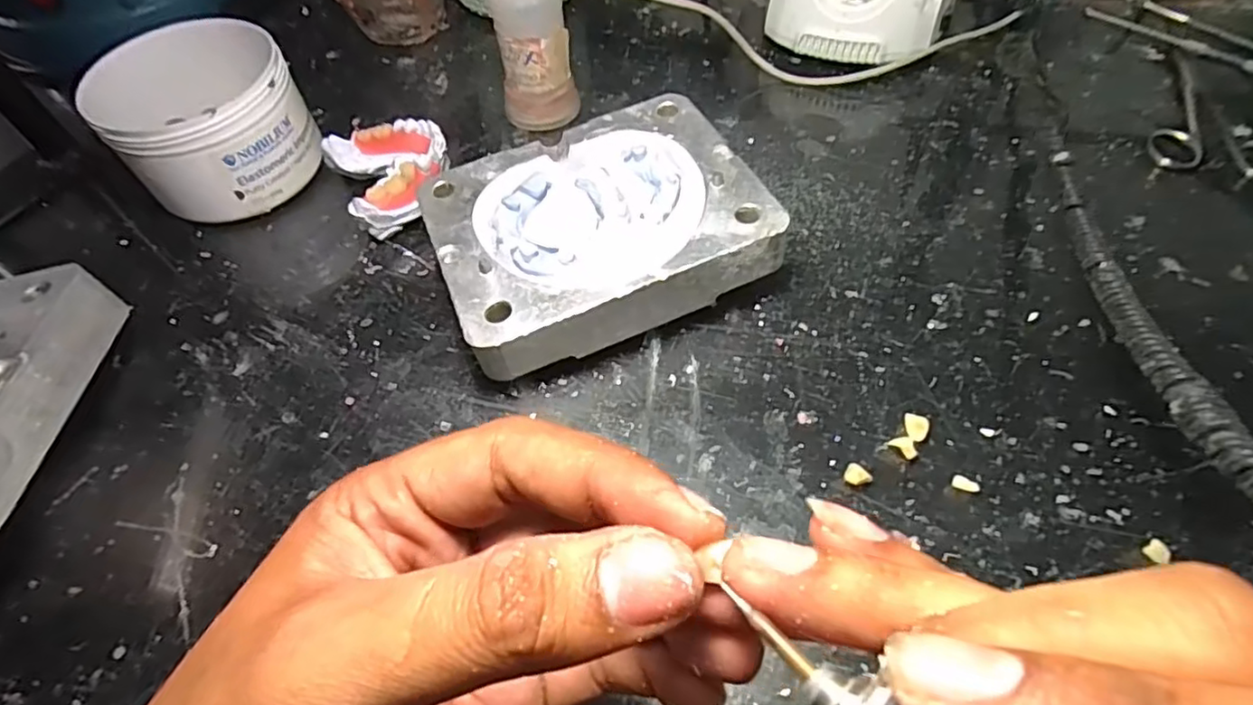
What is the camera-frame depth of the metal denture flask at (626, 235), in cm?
29.0
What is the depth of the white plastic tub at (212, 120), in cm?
32.8
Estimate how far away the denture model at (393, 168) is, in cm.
32.6
